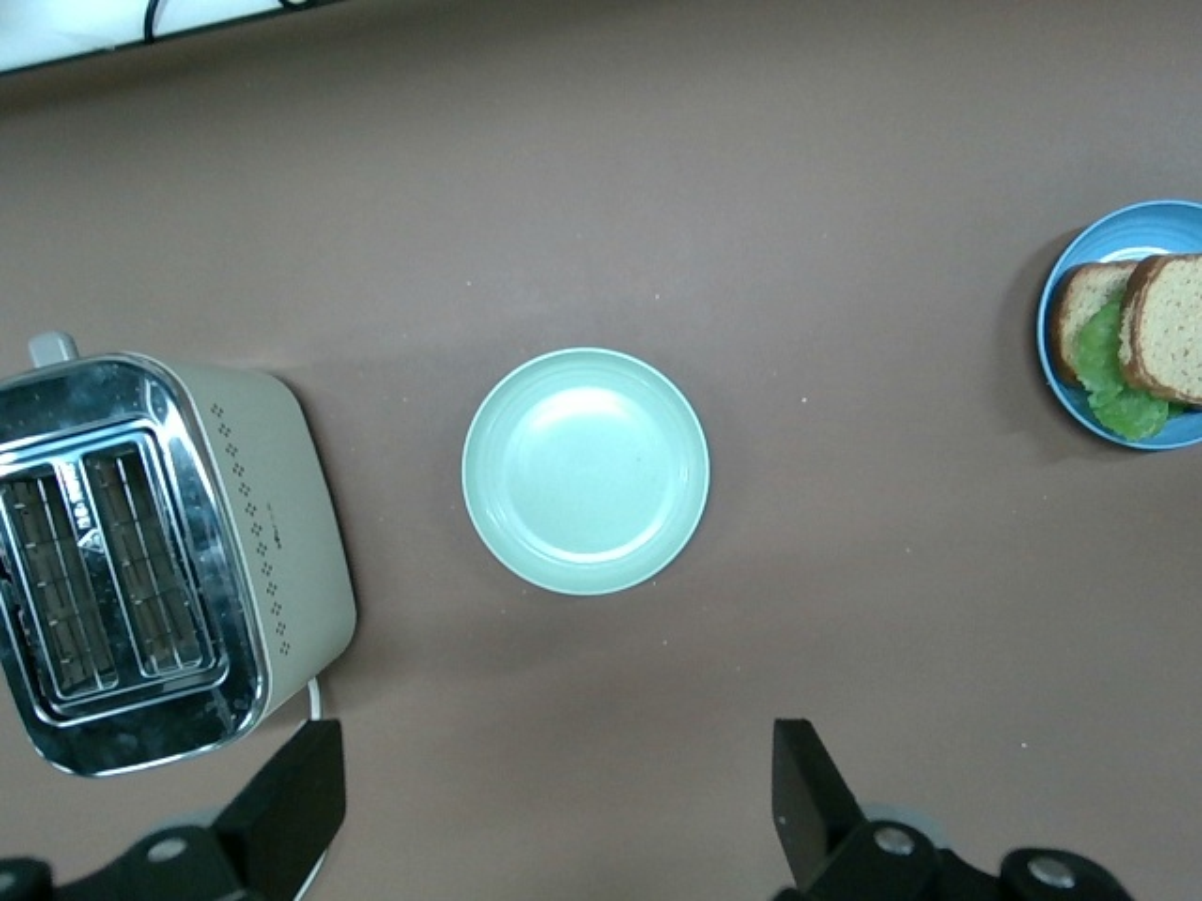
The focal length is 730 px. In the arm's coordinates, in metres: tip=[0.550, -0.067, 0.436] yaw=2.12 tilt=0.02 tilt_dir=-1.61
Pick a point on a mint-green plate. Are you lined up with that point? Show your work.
Mint-green plate: pixel (586, 458)
Going straight down, the gripper lands at: (604, 493)
Gap right in the image: about -0.015 m
Gap up in the image: about 0.029 m
Image right, in the arm's axes = (cos(yaw), sin(yaw)) = (cos(2.12), sin(2.12)) = (-0.522, 0.853)
Image up, in the arm's axes = (-sin(yaw), cos(yaw)) = (-0.853, -0.522)
Move = gap right * image right + gap up * image up = -0.015 * (-0.522, 0.853) + 0.029 * (-0.853, -0.522) = (-0.017, -0.028) m
New position = tip + move = (0.550, -0.067) + (-0.017, -0.028) = (0.533, -0.095) m
Distance to move = sqrt((-0.017)^2 + (-0.028)^2) = 0.033 m
Lined up (within 0.02 m)? 0.033 >= 0.02, so no
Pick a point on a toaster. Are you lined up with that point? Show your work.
Toaster: pixel (177, 595)
Going straight down, the gripper lands at: (604, 493)
Gap right in the image: about -0.254 m
Gap up in the image: about -0.036 m
Image right, in the arm's axes = (cos(yaw), sin(yaw)) = (cos(2.12), sin(2.12)) = (-0.522, 0.853)
Image up, in the arm's axes = (-sin(yaw), cos(yaw)) = (-0.853, -0.522)
Move = gap right * image right + gap up * image up = -0.254 * (-0.522, 0.853) + (-0.036) * (-0.853, -0.522) = (0.163, -0.198) m
New position = tip + move = (0.550, -0.067) + (0.163, -0.198) = (0.713, -0.265) m
Distance to move = sqrt(0.163^2 + (-0.198)^2) = 0.256 m
Lined up (within 0.02 m)? 0.256 >= 0.02, so no
